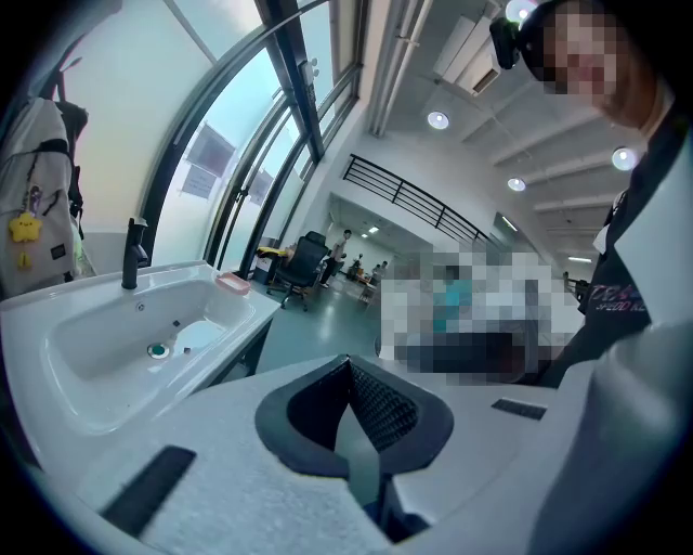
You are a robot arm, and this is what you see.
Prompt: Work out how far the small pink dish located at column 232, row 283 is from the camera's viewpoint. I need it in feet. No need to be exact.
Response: 2 feet.

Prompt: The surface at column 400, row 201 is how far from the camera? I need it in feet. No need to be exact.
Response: 14 feet.

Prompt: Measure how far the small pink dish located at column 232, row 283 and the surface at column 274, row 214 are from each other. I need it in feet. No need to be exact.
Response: 8 feet.

